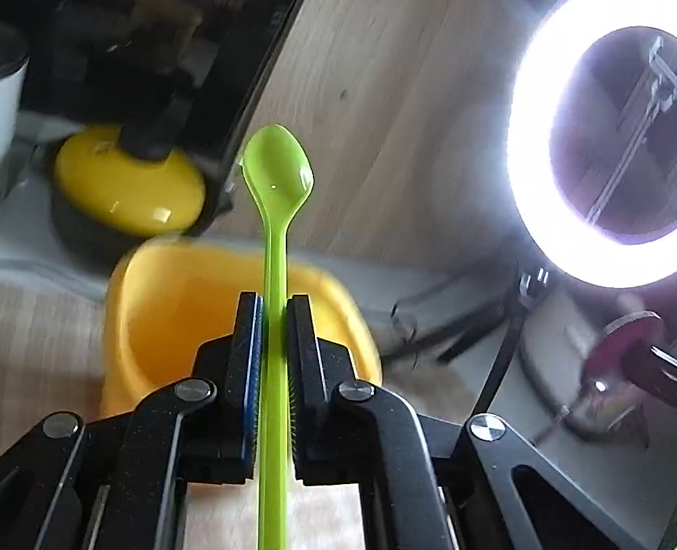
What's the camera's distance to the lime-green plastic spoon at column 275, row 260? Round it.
13 centimeters

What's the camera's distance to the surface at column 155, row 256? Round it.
21 centimeters

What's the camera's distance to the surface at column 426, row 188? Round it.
59 centimeters

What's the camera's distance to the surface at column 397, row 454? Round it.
7 centimeters

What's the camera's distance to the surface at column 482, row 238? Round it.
73 centimeters

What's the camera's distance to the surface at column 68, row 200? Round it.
29 centimeters

